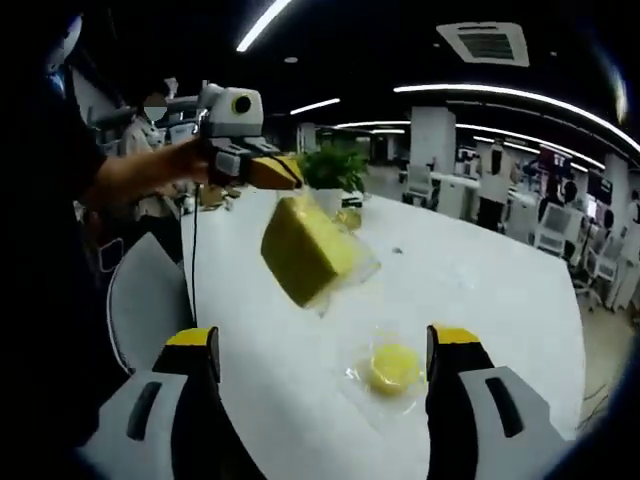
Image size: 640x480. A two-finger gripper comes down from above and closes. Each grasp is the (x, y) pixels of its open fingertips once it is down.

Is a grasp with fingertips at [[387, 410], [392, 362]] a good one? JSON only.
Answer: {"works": false, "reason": "finger_hits_object"}

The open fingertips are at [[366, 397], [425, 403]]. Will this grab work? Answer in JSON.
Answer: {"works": false, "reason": "slips"}

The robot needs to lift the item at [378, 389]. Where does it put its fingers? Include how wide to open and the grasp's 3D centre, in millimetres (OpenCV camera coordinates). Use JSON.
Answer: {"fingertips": [[365, 363], [418, 382]], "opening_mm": 90, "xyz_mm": [104, 203, 255]}

